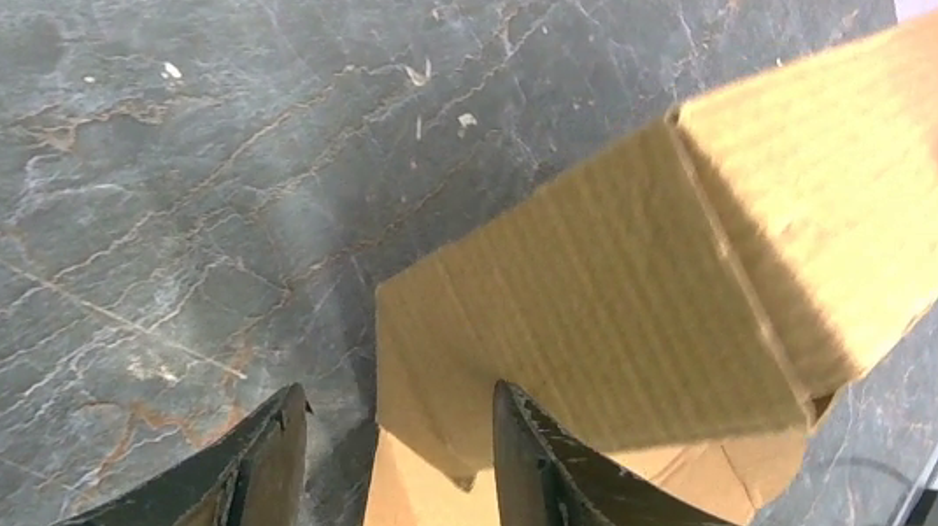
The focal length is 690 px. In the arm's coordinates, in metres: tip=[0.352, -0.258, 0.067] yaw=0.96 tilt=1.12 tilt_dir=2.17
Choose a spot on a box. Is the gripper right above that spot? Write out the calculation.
Box: at (686, 293)
Where the gripper would land: (280, 404)
Error right in the image ~ 0.014 m
Error up in the image ~ 0.017 m
Image right, in the arm's axes = (cos(yaw), sin(yaw)) = (cos(0.96), sin(0.96)) = (0.574, 0.819)
Image up, in the arm's axes = (-sin(yaw), cos(yaw)) = (-0.819, 0.574)
Move = error right * image right + error up * image up = 0.014 * (0.574, 0.819) + 0.017 * (-0.819, 0.574) = (-0.006, 0.021) m
New position = tip + move = (0.352, -0.258) + (-0.006, 0.021) = (0.346, -0.237) m
Length of the move = sqrt((-0.006)**2 + 0.021**2) = 0.022 m
Lined up (within 0.02 m)? 0.022 >= 0.02, so no
